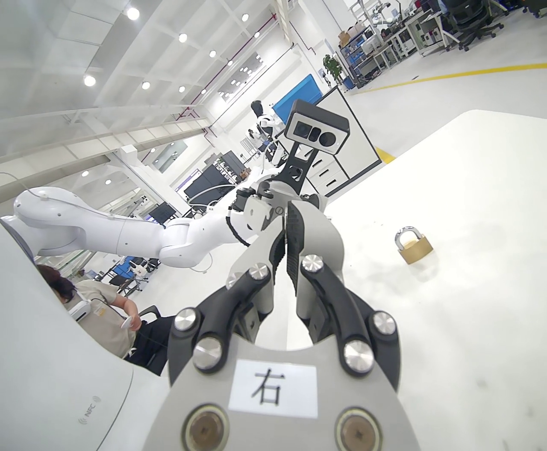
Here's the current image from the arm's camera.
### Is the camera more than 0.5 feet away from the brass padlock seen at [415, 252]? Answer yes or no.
Yes.

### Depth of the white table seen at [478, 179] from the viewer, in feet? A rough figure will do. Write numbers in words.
One foot.

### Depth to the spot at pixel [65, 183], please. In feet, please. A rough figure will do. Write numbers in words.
Twelve feet.

